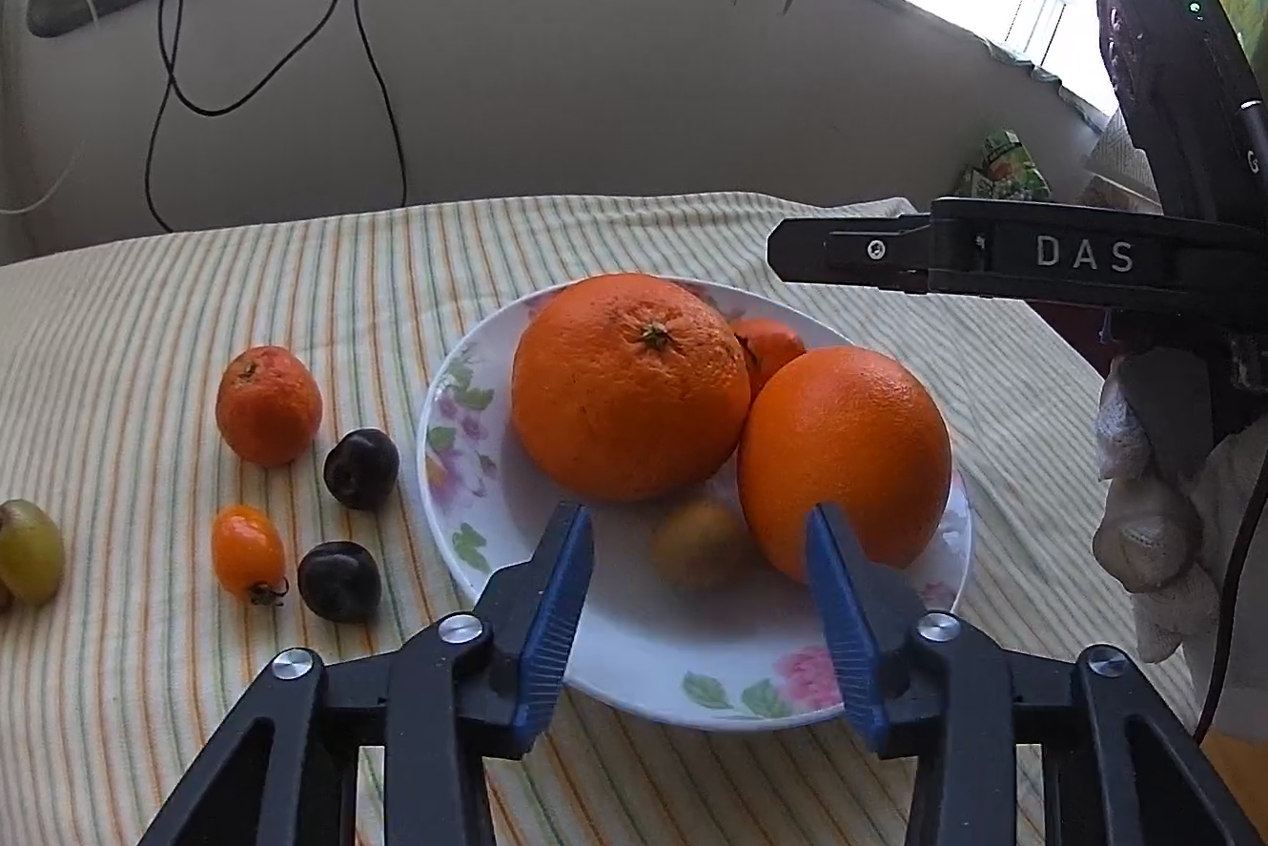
If I stand where the camera is, which way do I move my hand to go from the small brown round fruit at pixel [703, 543] to the small orange fruit at pixel [269, 405], right or left?
left
If I tell someone standing where the camera is to look right of the small orange fruit at pixel [269, 405] to find the small brown round fruit at pixel [703, 543], is that correct advice?
yes
